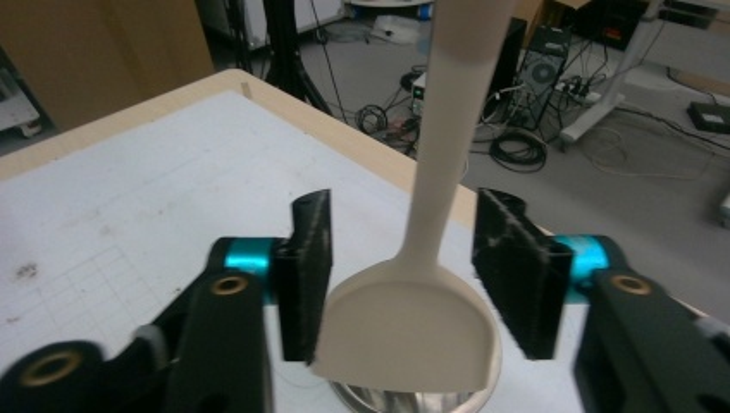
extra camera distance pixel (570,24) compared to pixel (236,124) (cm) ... 155.0
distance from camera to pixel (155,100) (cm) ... 61.0
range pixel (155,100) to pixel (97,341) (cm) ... 43.3
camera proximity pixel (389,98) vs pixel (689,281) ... pixel (689,281)
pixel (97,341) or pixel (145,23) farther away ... pixel (145,23)
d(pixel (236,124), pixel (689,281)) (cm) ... 130.4
